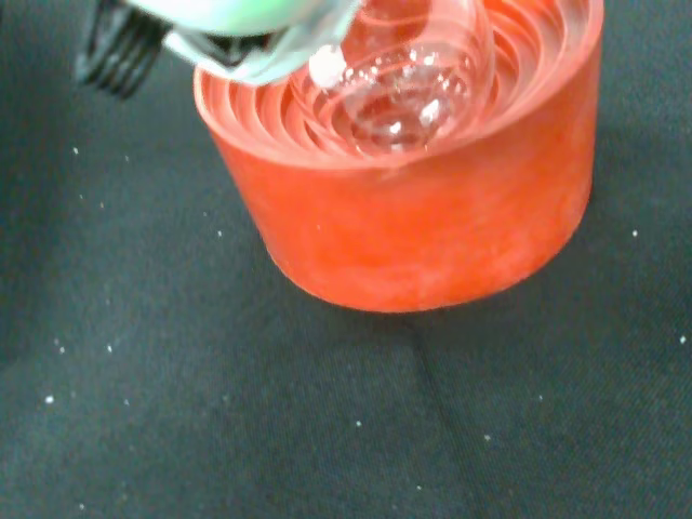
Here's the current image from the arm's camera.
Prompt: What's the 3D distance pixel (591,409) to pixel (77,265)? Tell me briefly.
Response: It comes to 148mm.

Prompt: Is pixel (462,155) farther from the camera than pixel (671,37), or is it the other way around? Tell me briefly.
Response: It's pixel (671,37).

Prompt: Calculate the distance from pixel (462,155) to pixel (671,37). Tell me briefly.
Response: approx 127mm

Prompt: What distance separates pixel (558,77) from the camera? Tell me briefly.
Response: That's 132mm.

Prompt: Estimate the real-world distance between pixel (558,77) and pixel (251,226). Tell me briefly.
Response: I get 98mm.

